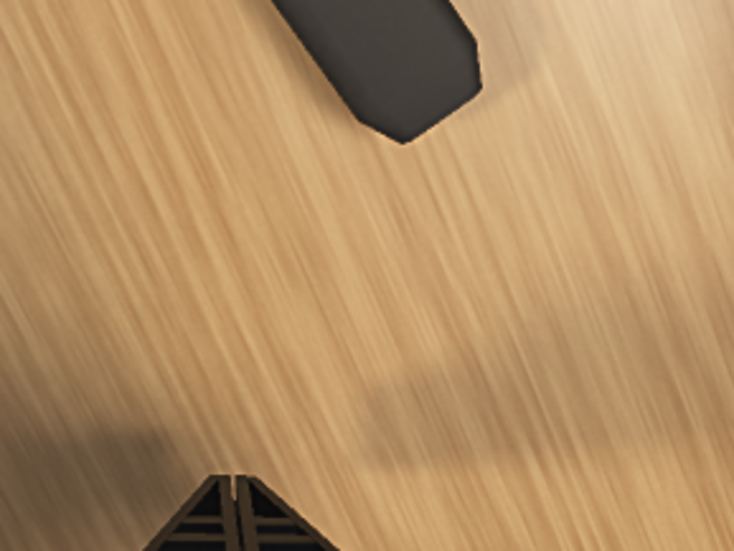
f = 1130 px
### distance camera the bin seen at [39, 222]
Roughly 15.9 centimeters.

### From the viewpoint of this shot, is the surface at [636, 77] under 6.8 centimeters away?
No.

### Taking 30 centimeters as the threshold, is the surface at [478, 6] beyond it from the camera?
No.

### If you measured straight from the surface at [539, 265] to the bin seen at [39, 222] with a ruler, what would you get?
Roughly 7.3 centimeters.

### What's the z-distance of the surface at [600, 232] from the camera?
Roughly 17.4 centimeters.

### Give the 3D distance separating the surface at [636, 77] and the surface at [478, 6].
Roughly 2.5 centimeters.

### Can you tell how far the surface at [359, 392] is from the camera?
Roughly 17.6 centimeters.

